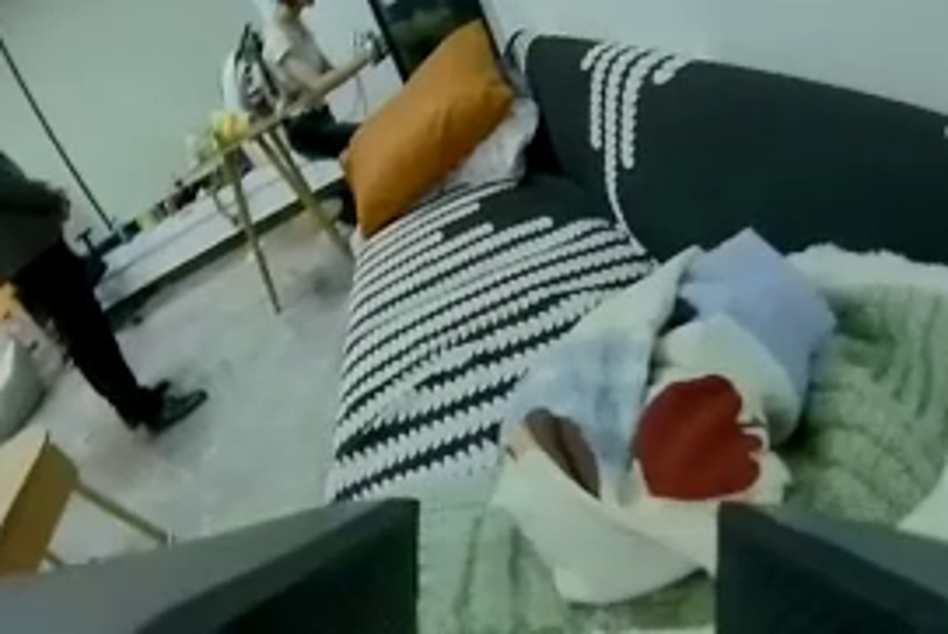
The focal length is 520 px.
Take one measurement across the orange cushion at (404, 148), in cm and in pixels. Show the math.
Real span ≈ 43.7 cm
Opposite edges: (356, 198), (494, 59)
Apparent span = √((494 − 356)² + (198 − 59)²) = 196 px
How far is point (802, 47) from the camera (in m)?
0.400
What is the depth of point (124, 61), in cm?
227.5
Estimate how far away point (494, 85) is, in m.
1.017
